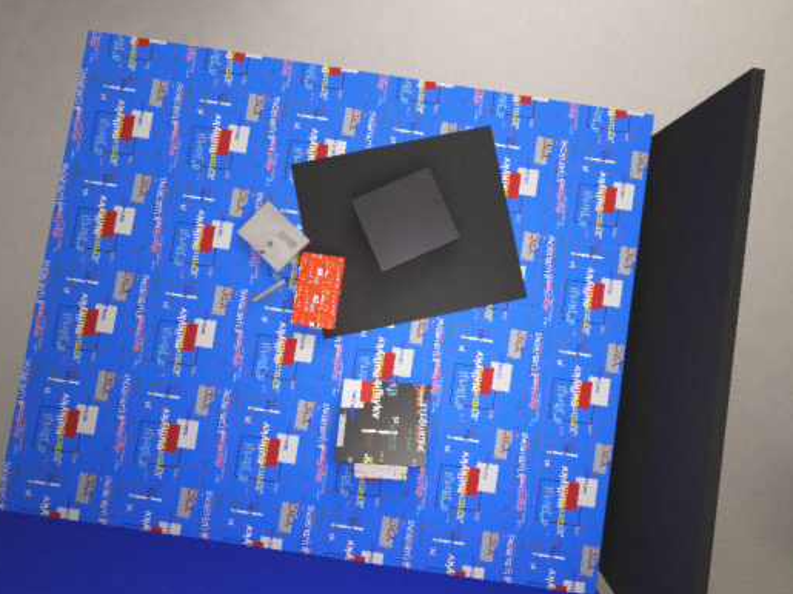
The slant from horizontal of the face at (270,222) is 0°.
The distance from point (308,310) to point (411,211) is 266 millimeters.
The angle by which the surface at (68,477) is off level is 0°.
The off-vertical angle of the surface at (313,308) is 90°.
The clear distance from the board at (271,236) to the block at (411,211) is 104 millimeters.
